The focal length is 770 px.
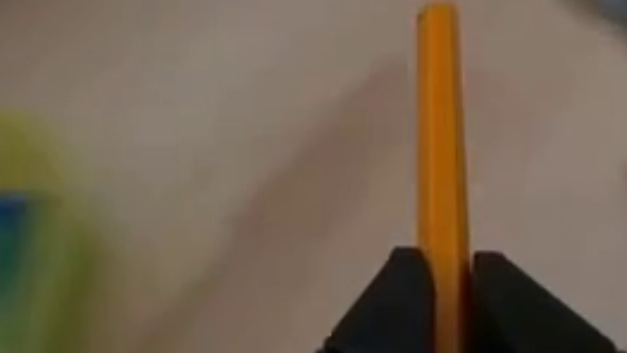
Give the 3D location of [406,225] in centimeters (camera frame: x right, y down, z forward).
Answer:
(2.4, 1.2, 19.6)

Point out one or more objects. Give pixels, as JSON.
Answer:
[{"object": "orange pencil", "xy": [437, 118]}]

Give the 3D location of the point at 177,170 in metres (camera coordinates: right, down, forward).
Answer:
(-0.036, -0.002, 0.212)

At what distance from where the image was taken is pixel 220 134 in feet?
0.71

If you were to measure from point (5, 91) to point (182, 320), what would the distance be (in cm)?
9.3

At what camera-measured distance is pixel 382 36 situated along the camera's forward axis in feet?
0.75

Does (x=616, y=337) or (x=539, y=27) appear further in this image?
(x=539, y=27)

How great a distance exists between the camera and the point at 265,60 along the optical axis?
0.23 meters

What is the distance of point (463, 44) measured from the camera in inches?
8.76

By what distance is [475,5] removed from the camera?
22.9cm

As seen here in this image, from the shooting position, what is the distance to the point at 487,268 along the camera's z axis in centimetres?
9.6

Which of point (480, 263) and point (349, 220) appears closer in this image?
point (480, 263)

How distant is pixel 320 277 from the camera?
192mm

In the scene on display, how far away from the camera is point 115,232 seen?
20.5cm

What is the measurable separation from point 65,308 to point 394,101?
0.10 m

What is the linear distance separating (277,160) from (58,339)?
71 mm

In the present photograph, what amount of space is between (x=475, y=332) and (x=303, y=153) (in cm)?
12.9
